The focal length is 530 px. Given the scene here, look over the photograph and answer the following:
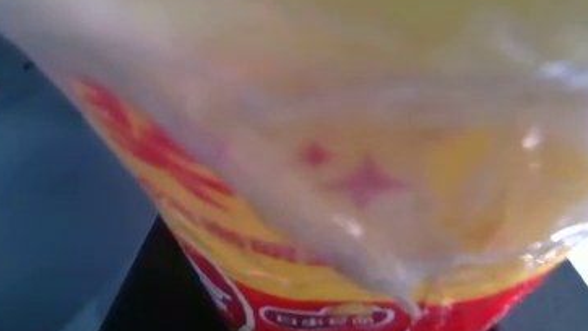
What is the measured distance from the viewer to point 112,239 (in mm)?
294

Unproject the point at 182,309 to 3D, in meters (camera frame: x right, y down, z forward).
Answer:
(-0.016, 0.020, 0.075)

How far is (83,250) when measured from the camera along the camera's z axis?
287mm

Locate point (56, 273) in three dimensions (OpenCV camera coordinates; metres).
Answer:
(-0.123, 0.056, 0.277)

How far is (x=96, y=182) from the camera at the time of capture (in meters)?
0.32

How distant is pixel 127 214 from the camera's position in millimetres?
305

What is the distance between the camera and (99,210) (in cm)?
30.6

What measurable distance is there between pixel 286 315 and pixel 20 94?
347 mm

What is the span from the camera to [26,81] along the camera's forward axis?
352 mm

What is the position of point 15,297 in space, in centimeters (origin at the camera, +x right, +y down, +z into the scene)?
(-13.9, 6.6, 26.7)

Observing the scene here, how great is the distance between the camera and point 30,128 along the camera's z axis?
1.102ft

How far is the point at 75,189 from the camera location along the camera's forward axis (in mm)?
312

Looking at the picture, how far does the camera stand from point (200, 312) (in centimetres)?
7.5
